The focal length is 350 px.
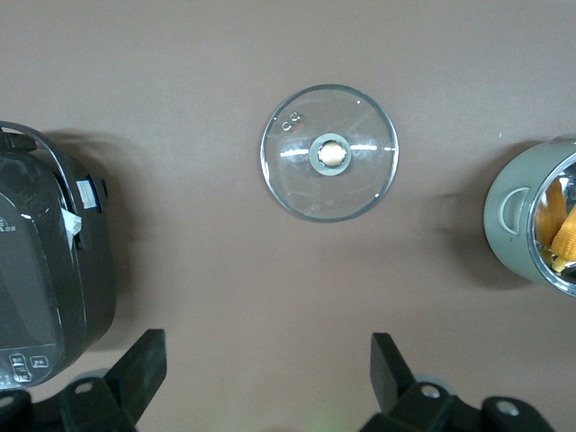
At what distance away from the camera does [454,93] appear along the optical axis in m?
0.603

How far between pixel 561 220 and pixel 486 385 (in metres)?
0.362

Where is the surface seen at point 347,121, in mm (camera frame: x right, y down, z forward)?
(100, -173, 611)

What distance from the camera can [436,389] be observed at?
4.14 inches

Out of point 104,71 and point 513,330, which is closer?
point 104,71

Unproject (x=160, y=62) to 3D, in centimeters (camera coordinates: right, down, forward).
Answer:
(-22.3, -27.0, 59.4)

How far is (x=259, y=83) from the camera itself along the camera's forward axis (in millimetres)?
600

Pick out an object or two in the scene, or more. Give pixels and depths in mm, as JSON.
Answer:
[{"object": "large black rice cooker", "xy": [46, 260], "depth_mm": 457}, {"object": "lid", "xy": [360, 184], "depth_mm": 629}, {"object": "pot", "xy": [508, 220], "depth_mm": 540}]

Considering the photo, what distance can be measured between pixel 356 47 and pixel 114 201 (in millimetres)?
507

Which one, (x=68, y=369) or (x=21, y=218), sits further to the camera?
(x=68, y=369)

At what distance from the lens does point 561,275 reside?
53.4 cm

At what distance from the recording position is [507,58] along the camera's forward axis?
0.595m

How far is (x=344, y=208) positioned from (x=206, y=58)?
13.94 inches

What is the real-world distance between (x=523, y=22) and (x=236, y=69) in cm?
49.3

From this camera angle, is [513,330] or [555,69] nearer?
[555,69]

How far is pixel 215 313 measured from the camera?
2.189ft

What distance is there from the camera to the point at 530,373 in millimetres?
688

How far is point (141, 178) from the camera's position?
626 millimetres
